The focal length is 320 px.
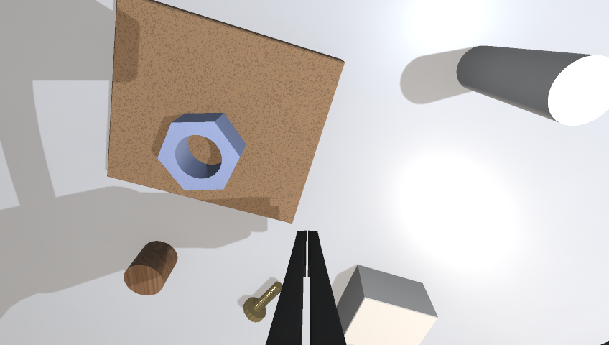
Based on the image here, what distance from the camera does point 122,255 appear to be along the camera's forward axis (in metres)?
0.25

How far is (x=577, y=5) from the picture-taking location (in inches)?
7.04

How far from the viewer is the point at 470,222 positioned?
23.5 centimetres

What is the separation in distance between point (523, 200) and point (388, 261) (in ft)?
0.34

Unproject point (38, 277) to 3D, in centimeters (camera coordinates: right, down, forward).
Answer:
(-21.3, 8.3, 26.0)

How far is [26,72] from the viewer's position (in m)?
0.20

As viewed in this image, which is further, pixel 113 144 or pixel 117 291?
pixel 117 291

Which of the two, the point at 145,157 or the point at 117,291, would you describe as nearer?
the point at 145,157

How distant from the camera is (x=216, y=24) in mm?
166

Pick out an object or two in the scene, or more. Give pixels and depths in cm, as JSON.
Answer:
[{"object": "block", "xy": [384, 309], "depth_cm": 22.4}, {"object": "bolt", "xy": [258, 305], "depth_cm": 25.2}, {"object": "cylinder", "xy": [539, 81], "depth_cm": 12.4}, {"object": "nut", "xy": [188, 164], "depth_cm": 18.5}, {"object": "box", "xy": [217, 79], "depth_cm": 17.7}]

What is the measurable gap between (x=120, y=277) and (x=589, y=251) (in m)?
0.36

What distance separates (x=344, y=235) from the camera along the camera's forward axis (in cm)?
24.1

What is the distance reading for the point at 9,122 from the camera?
0.685ft

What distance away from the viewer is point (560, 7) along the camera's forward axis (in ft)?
0.59

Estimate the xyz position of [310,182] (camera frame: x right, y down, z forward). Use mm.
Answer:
(4, 7, 223)

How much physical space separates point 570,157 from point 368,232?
14.2cm

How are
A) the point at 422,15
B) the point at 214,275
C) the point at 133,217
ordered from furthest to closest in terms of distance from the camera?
the point at 214,275 > the point at 133,217 > the point at 422,15

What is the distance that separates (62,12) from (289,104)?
0.451 feet
